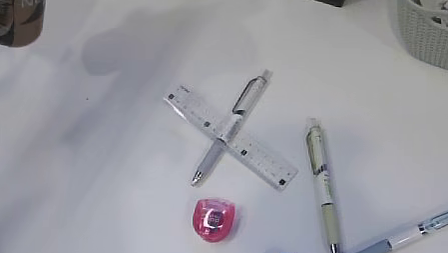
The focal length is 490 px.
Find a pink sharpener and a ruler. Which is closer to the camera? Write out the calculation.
Pink sharpener: at (213, 218), depth: about 46.3 cm
Ruler: at (189, 104), depth: about 51.7 cm
Comparison: 46.3 < 51.7
Answer: pink sharpener
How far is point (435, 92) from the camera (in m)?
0.497
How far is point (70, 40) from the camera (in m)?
0.589
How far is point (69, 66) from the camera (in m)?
0.576
